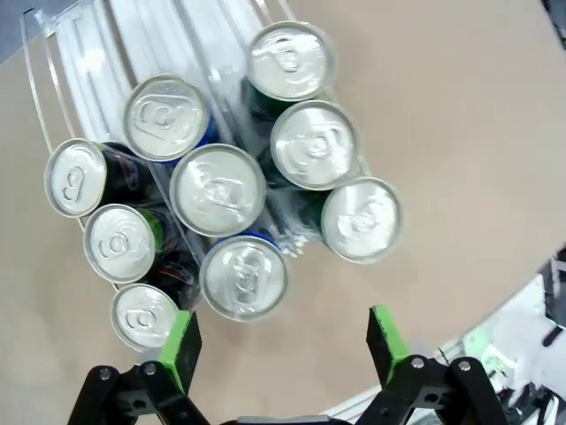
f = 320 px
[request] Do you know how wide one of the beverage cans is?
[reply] Something like 2.1 in.
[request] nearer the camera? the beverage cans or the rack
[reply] Pretty sure it's the beverage cans.
